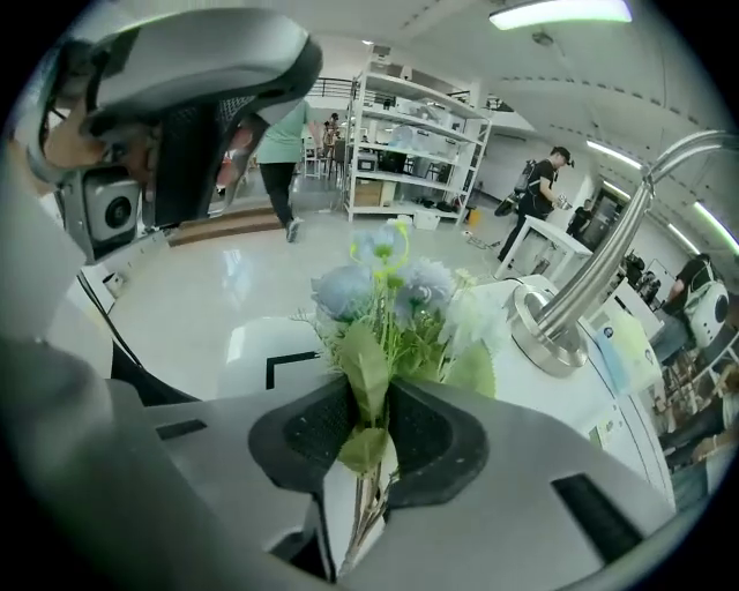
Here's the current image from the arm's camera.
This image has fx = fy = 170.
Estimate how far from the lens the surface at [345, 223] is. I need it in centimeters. 226 centimeters
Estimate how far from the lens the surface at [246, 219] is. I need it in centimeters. 200 centimeters
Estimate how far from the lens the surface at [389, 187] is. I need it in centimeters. 226 centimeters
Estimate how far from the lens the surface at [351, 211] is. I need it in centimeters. 225 centimeters
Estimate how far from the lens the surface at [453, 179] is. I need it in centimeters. 271 centimeters
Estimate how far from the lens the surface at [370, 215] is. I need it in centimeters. 252 centimeters
